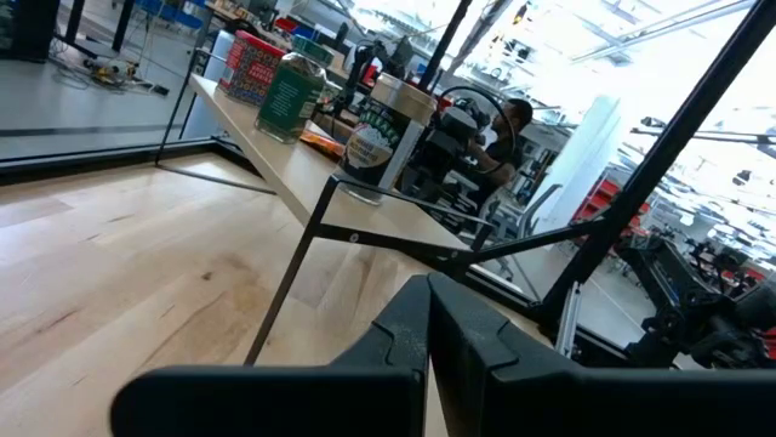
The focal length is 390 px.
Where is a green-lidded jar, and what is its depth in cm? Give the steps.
Location: (300, 74)
Edge pixels: (273, 81), (317, 100)
Size in pixels = √((317 − 273)² + (100 − 81)²) = 48 px
Physical size ≈ 4.8 cm
Depth = focal length × physical size / size in pixels = 390 × 4.8 / 48 = 39.0 cm
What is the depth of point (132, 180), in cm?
50.5
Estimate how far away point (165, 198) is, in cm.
50.4
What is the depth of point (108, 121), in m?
2.546
